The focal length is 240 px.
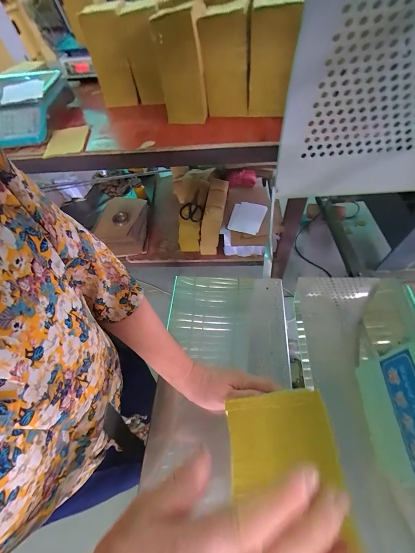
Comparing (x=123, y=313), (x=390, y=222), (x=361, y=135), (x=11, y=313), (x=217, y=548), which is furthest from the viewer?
(x=390, y=222)

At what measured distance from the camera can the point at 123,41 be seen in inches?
25.99

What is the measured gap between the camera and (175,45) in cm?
57.3

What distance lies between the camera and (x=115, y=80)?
740 mm

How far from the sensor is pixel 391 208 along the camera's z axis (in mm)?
996

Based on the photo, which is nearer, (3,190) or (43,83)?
(3,190)

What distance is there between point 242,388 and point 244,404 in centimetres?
4.6

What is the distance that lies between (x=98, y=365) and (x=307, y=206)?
1.519 metres

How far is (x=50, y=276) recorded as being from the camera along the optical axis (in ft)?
0.712

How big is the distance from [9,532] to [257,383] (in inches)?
10.79

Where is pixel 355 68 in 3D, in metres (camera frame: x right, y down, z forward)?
(0.270, -0.379, 0.434)

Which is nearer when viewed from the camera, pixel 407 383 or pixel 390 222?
pixel 407 383

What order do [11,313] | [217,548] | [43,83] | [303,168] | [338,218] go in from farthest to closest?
[338,218] → [43,83] → [303,168] → [11,313] → [217,548]

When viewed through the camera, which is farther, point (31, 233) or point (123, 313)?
point (123, 313)

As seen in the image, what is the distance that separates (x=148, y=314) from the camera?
0.362 m

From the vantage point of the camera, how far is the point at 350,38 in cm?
39.1

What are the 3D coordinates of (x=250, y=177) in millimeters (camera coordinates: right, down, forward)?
(193, -440, 1061)

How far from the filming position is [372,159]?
549mm

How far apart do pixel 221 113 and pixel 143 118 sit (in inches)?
9.88

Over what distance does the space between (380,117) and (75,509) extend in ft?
3.224

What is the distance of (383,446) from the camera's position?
674mm

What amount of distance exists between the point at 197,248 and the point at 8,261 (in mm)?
934

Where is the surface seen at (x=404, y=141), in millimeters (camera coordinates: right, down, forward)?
(431, -295, 521)
